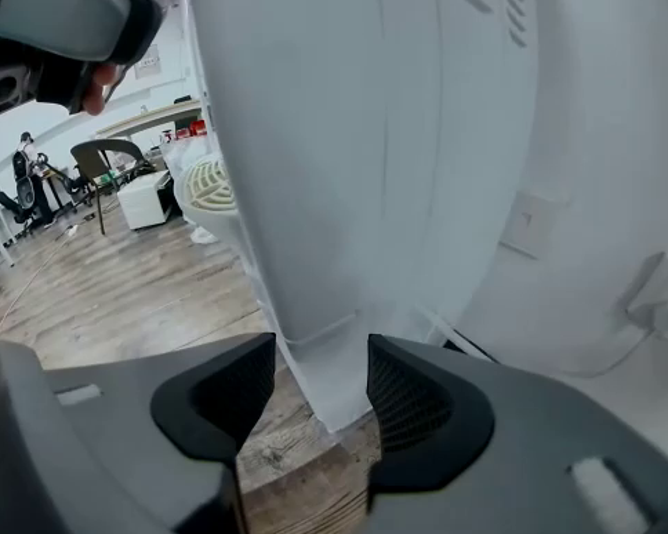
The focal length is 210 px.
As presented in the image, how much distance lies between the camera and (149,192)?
34.46 inches

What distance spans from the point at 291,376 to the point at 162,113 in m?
1.983

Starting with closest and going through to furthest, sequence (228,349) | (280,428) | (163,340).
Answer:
(228,349) < (280,428) < (163,340)

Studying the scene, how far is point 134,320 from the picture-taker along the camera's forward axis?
52.0 centimetres

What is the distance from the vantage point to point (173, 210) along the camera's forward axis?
3.710ft

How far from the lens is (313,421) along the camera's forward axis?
36.6cm

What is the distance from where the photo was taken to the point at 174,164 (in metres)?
0.774

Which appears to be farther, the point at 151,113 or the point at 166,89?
the point at 166,89

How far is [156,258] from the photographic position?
0.767 meters

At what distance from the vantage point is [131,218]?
35.23 inches

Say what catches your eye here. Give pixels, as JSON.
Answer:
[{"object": "white wall", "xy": [649, 164]}]

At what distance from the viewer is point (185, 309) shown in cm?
56.9

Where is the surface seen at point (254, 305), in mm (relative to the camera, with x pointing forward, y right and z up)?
(587, -231, -118)

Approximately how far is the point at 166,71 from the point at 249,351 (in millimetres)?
4391

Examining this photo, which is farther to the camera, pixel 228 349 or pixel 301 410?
pixel 301 410

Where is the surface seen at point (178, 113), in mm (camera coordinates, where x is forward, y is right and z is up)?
(1190, -1315, 1260)

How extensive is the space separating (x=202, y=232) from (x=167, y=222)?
1.507 ft

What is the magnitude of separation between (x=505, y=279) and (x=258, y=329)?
0.534m
